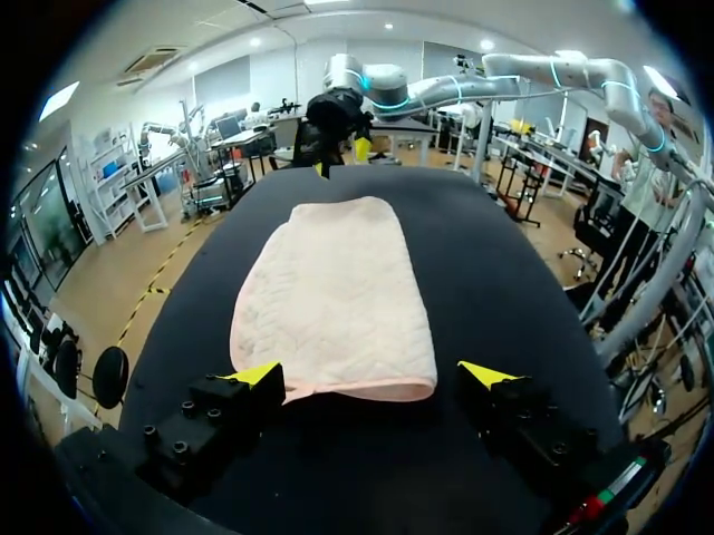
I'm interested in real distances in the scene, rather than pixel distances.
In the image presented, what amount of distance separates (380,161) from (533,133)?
2999 millimetres

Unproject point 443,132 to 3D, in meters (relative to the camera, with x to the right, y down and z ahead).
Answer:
(1.189, -2.198, 2.999)

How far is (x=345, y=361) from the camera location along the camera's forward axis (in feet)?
0.64

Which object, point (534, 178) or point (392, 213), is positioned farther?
point (534, 178)

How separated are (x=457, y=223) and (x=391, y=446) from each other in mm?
402

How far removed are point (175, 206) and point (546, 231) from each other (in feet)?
13.78

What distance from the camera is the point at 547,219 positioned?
203.9 cm

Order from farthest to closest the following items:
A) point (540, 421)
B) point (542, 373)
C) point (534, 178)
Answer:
point (534, 178), point (542, 373), point (540, 421)

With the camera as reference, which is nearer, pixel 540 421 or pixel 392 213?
pixel 540 421

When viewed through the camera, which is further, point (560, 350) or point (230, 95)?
point (230, 95)

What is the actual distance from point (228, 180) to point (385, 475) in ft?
7.84

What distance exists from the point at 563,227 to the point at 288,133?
3.70 metres

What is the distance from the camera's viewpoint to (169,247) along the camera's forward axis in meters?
1.54

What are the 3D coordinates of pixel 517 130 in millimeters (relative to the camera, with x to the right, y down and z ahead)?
(2618, -2506, 2894)

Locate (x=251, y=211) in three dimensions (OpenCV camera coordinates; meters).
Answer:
(-0.257, -0.145, 0.476)

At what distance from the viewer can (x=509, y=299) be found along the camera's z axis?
29.3 centimetres

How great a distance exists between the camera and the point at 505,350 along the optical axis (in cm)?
23.5

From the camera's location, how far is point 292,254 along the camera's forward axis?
35.0cm

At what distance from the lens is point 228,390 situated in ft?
0.23

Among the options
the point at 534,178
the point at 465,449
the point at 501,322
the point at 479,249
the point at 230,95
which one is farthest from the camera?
the point at 230,95

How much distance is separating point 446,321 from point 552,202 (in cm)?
353.1

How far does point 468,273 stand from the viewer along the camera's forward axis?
1.083 feet

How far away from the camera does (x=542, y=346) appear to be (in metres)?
0.23
